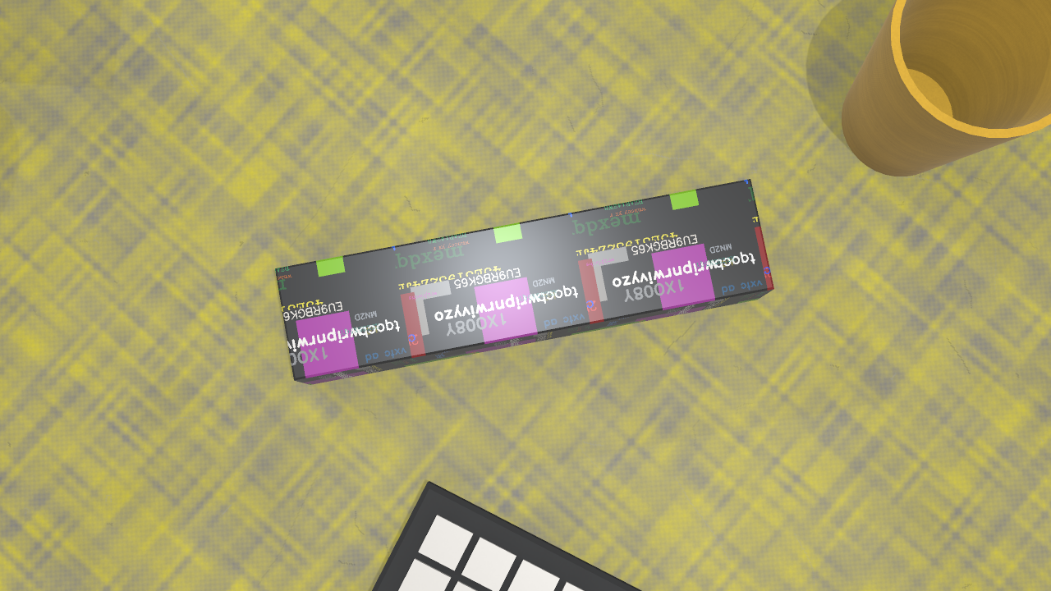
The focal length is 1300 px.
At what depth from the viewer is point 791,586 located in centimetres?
52.3

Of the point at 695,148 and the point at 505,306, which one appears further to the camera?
the point at 695,148

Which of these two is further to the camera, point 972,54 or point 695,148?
point 695,148

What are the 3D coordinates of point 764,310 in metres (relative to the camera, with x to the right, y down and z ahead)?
(0.099, 0.006, 0.535)

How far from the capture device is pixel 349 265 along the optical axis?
19.62 inches

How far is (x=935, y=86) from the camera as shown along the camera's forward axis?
1.777 ft

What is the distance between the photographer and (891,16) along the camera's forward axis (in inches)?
17.18

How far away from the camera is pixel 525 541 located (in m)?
0.511

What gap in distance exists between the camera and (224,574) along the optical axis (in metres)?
0.524

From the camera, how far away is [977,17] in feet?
1.593

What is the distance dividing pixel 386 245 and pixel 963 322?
0.788 feet

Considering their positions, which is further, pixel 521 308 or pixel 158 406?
pixel 158 406

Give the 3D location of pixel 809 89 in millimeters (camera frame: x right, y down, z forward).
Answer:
(119, -87, 546)

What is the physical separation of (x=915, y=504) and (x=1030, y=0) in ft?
0.662

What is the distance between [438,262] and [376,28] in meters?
0.116

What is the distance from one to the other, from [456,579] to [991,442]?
8.81 inches

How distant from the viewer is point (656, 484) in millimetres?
527
